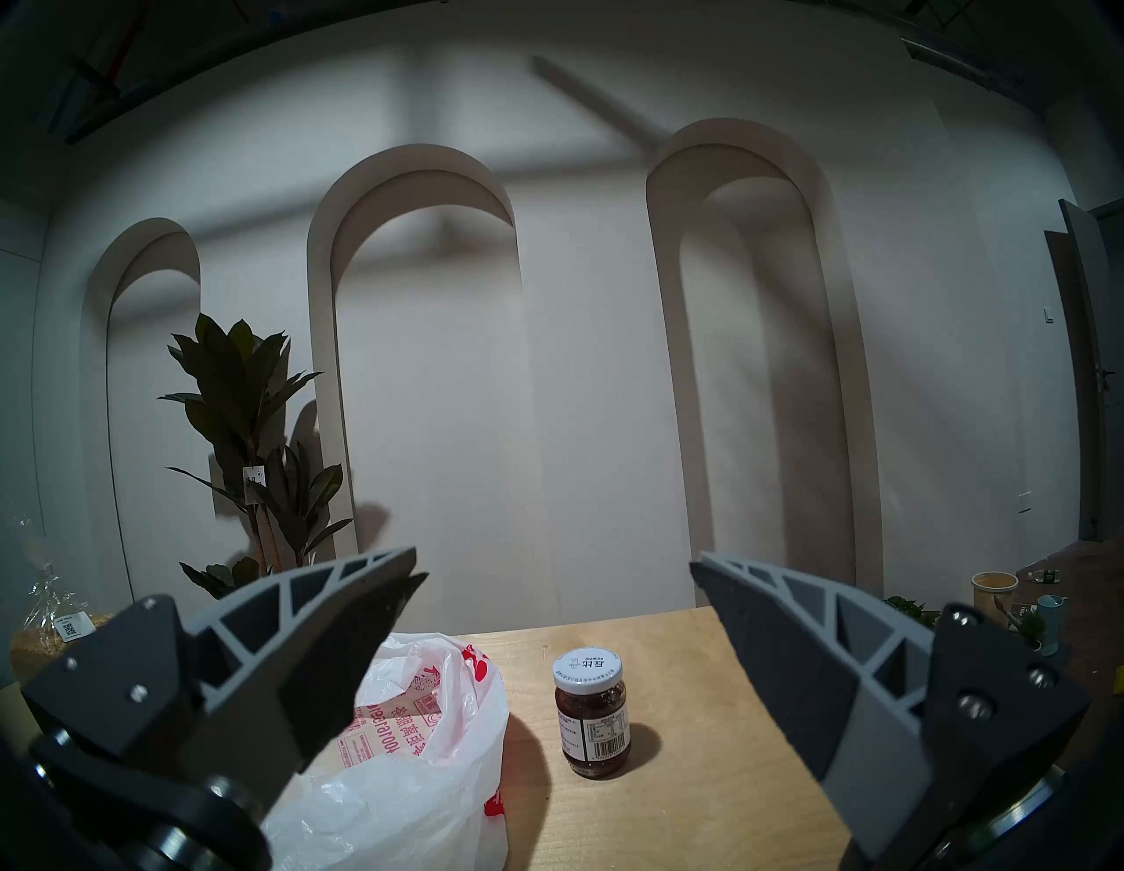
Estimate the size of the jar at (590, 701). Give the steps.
Real size ≈ 10.5 cm
Endpoints: (585, 647), (598, 778)
Apparent size = sqrt((598 - 585)^2 + (778 - 647)^2) = 132 px
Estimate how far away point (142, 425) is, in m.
1.690
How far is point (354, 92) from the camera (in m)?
1.523
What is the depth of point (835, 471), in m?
1.712
